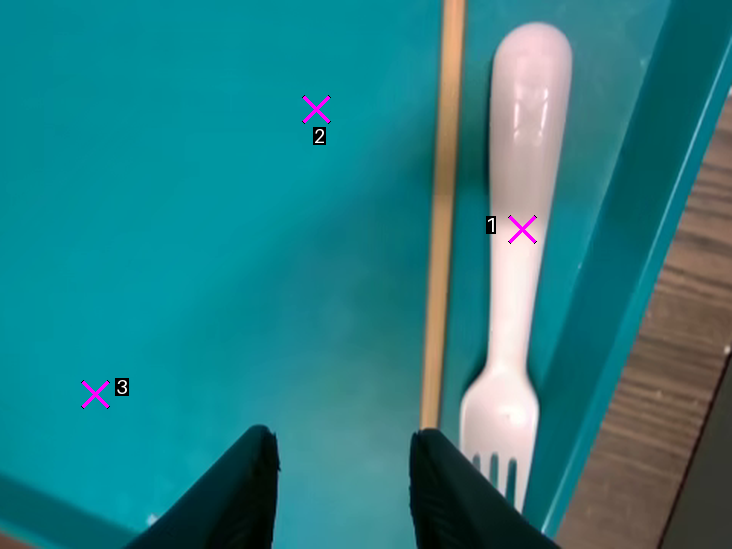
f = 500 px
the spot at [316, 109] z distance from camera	16.7 centimetres.
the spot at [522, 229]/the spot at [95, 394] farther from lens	The spot at [95, 394].
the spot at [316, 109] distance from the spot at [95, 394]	15.6 centimetres.
